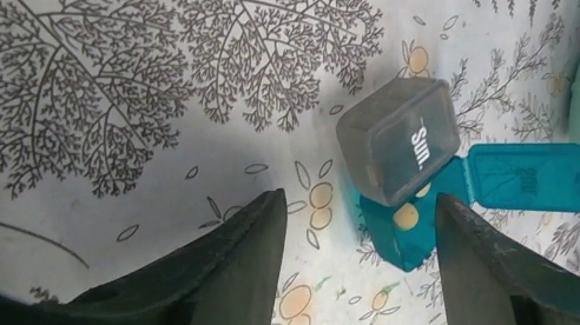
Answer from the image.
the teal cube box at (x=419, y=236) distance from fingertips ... 1.3 in
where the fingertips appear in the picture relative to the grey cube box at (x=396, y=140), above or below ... below
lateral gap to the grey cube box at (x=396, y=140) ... right: 0.5 in
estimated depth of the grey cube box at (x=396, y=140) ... 6.0 in
